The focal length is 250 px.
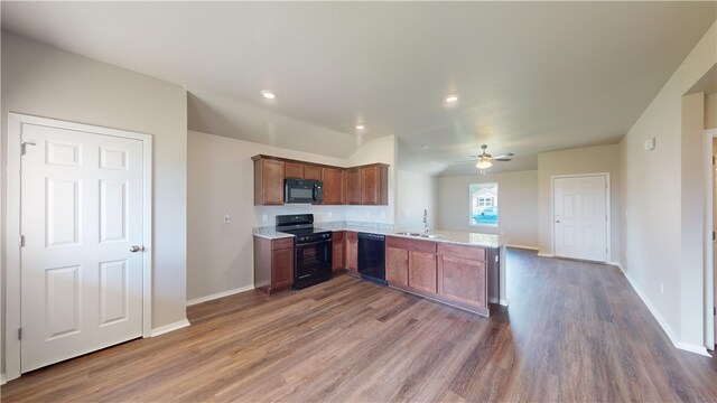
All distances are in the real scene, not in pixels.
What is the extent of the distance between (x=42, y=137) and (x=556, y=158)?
27.4ft

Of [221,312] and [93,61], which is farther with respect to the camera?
[221,312]

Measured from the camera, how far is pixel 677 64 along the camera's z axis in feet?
7.36

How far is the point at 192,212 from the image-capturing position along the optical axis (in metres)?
3.50

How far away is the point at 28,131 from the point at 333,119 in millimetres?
2978

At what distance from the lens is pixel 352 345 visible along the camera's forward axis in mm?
2471

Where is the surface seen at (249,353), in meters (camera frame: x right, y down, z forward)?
(-1.04, 1.44, 2.35)

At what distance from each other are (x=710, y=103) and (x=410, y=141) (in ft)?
11.5

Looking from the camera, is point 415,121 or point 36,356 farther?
point 415,121

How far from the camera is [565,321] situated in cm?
289

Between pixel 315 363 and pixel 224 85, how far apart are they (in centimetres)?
299

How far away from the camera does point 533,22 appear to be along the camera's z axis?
172 centimetres

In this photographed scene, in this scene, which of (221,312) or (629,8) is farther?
(221,312)

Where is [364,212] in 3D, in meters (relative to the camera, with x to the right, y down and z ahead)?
(0.13, 0.22, 5.19)

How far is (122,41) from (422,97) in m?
2.86

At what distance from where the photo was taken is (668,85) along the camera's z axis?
2566 mm

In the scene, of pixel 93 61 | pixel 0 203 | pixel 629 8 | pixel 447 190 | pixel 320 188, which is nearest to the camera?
pixel 629 8

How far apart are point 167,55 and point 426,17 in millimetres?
2214

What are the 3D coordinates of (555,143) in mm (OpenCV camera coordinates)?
(4111, -1206, 5160)

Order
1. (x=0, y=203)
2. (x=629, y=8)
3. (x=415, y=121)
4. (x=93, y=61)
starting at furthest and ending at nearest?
(x=415, y=121) > (x=93, y=61) > (x=0, y=203) > (x=629, y=8)

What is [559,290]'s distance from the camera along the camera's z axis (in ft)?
12.7

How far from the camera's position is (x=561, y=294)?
12.1 ft

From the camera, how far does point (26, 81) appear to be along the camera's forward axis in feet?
6.61
